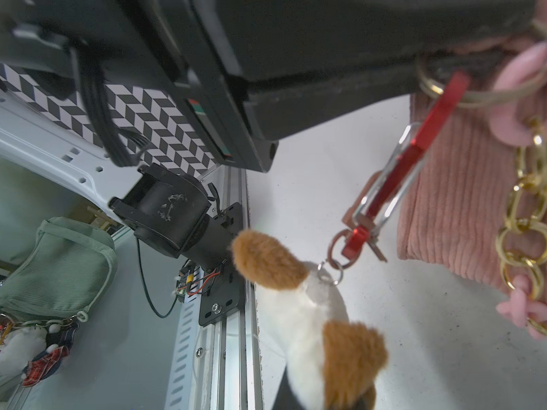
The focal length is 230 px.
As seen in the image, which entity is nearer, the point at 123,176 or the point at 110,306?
the point at 123,176

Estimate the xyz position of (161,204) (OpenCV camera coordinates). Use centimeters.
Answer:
(-12.1, 0.0, 26.4)

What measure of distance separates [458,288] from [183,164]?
0.55 m

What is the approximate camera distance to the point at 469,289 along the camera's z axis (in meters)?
0.17

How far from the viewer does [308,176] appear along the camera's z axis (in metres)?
0.36

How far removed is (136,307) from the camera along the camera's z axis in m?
0.43

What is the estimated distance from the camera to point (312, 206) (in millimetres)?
321

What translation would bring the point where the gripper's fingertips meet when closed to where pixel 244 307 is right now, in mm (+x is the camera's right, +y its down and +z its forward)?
(-49, 70, 203)

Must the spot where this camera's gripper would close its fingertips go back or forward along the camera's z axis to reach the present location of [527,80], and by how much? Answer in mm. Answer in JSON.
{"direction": "back", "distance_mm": 38}

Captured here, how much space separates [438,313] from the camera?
0.567 feet

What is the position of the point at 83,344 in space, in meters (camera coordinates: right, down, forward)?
(-0.358, 0.248, 0.463)

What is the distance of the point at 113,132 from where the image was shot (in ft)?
0.33

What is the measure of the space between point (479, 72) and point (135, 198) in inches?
11.26

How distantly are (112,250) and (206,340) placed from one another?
40.5 centimetres

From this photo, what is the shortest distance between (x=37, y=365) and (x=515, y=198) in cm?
57.0

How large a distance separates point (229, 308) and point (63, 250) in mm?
494

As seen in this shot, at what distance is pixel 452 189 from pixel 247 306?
0.25 m

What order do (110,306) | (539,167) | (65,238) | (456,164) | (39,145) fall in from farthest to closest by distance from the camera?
1. (65,238)
2. (110,306)
3. (39,145)
4. (456,164)
5. (539,167)

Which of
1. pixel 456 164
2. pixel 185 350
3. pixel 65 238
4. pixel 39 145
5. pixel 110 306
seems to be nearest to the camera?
pixel 456 164

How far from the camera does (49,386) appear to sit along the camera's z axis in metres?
0.45

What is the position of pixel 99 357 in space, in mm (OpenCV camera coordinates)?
(-295, 243, 412)

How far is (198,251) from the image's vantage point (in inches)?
12.32

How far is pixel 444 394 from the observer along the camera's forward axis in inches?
5.76

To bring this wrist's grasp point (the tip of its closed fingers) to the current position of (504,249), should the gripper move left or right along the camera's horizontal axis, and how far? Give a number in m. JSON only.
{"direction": "right", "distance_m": 0.088}

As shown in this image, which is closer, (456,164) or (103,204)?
(456,164)

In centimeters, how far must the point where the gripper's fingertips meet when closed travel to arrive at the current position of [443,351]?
14.2

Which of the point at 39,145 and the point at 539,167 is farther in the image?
the point at 39,145
